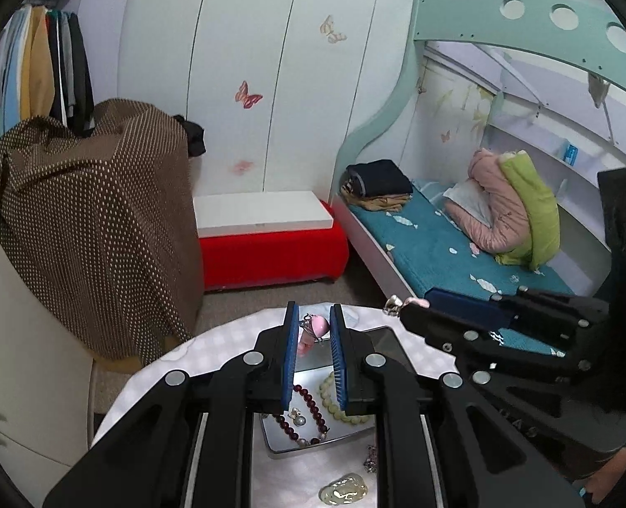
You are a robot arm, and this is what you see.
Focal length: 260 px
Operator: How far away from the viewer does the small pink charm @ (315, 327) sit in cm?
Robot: 11.8 cm
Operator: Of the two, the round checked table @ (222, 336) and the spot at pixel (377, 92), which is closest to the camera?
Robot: the round checked table @ (222, 336)
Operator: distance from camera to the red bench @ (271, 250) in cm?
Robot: 107.0 cm
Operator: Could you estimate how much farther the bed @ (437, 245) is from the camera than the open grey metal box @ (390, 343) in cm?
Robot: 79.9 cm
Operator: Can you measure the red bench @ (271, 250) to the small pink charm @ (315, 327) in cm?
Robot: 97.0 cm
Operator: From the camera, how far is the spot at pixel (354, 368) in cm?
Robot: 7.9 cm
